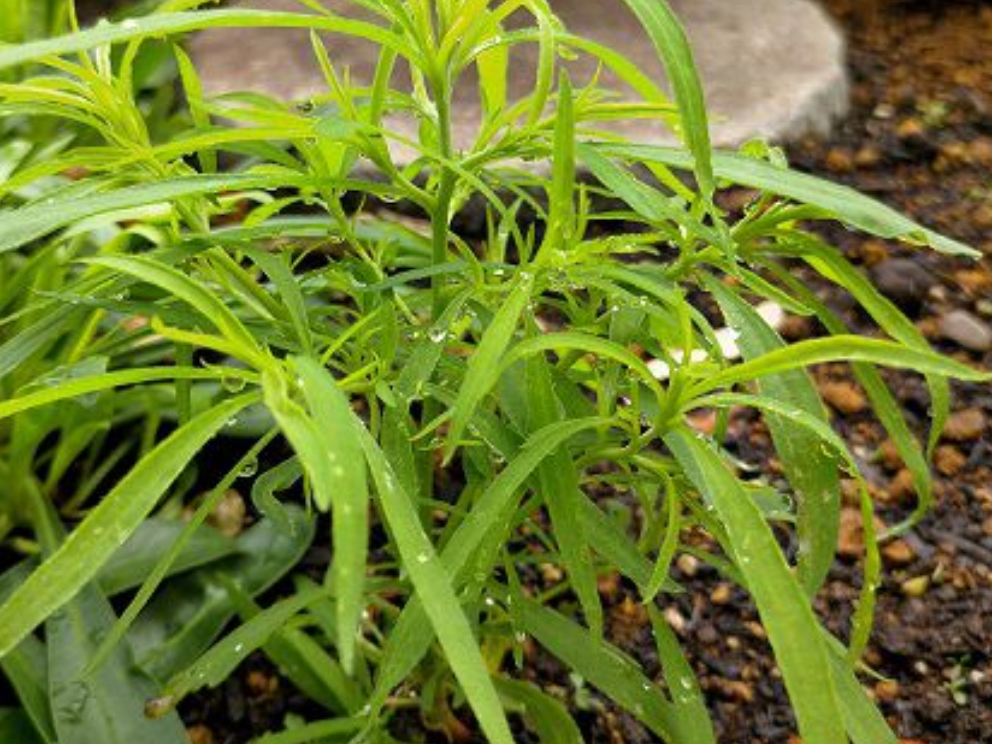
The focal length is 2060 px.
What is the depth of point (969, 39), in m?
0.87
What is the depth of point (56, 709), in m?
0.52
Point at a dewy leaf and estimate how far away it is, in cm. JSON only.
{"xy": [783, 629], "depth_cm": 39.2}
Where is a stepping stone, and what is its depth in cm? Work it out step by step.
Pixel: (711, 1)
Endpoints: (191, 44), (841, 49)
Size in pixels = √((841 - 191)² + (49 - 44)²) = 650 px
True size ≈ 25.9 cm
Distance from the camera = focal length × true size / size in pixels = 2060 × 25.9 / 650 = 82.1 cm
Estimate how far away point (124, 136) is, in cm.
45.6
